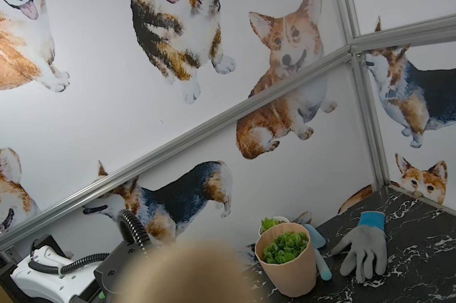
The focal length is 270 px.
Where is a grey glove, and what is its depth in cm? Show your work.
Position in the image: (365, 239)
Edges: (351, 230), (373, 275)
Size in pixels = √((373 - 351)² + (275 - 230)²) = 50 px
Actual size ≈ 12.7 cm
Depth = focal length · actual size / size in pixels = 270 · 12.7 / 50 = 68.6 cm
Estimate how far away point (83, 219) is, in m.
0.70
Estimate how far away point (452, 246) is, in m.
0.59
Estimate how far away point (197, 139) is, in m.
0.69
